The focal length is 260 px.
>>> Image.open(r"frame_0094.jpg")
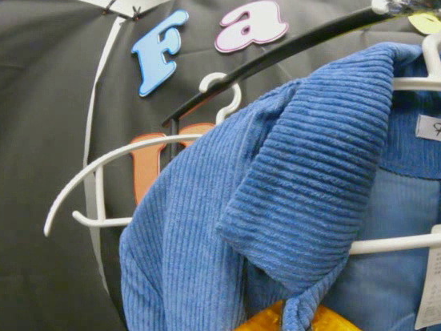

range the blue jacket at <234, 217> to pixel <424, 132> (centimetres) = 11.0
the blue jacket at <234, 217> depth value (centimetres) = 9.4
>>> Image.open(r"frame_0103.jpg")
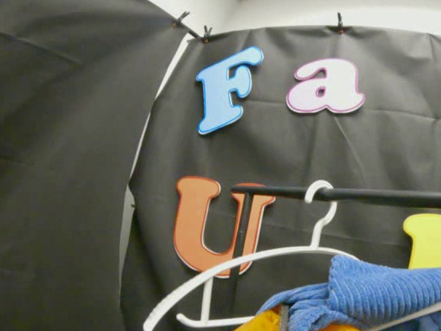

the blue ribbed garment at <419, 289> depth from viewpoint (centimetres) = 9.1
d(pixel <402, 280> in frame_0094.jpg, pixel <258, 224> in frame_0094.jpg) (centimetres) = 9.6
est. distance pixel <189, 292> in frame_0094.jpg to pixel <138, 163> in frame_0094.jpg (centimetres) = 67.2
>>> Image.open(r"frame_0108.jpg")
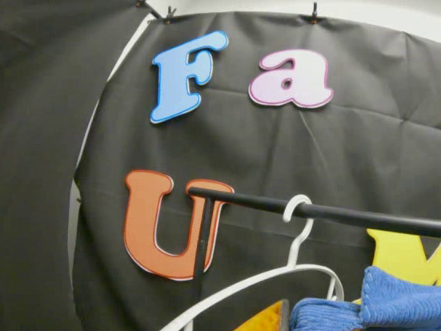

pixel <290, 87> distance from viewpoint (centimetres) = 61.6
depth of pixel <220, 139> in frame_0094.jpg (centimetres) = 11.4
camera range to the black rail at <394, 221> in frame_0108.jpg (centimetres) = 16.9
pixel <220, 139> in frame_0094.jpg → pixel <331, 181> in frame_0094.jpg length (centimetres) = 5.3
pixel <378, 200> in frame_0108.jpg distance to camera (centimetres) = 48.1
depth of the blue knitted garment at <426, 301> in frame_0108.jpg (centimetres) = 7.9
